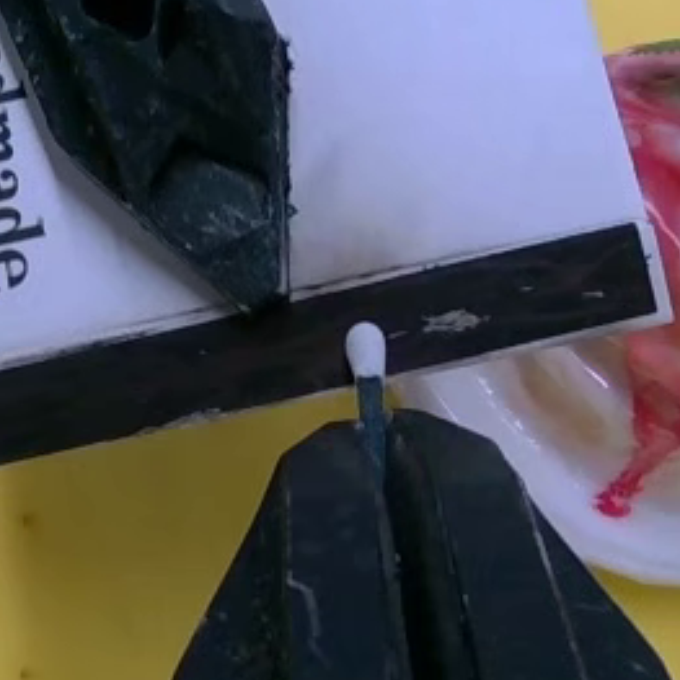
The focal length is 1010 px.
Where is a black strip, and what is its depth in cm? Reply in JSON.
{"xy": [127, 386], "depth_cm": 11.4}
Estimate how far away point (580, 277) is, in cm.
11.3
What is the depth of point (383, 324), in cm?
11.2
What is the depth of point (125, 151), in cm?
11.1
